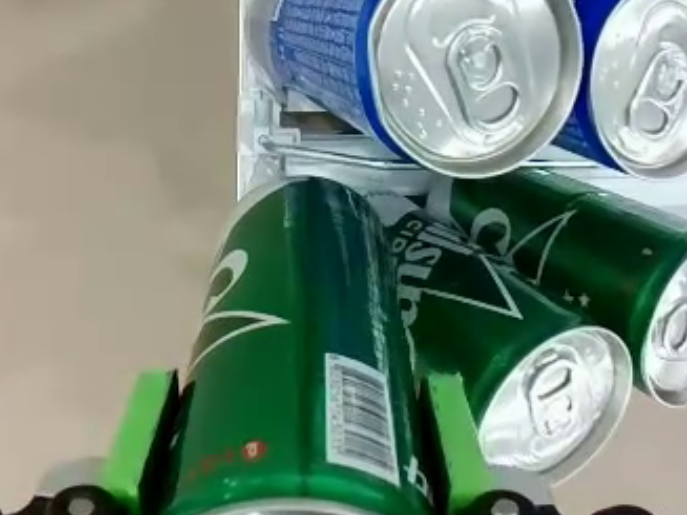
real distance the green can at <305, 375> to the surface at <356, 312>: 2.7 cm.
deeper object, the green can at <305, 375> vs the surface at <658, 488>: The surface at <658, 488>.
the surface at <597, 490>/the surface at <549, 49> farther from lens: The surface at <597, 490>.
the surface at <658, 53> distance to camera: 17.2 cm.
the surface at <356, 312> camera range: 14.9 cm.
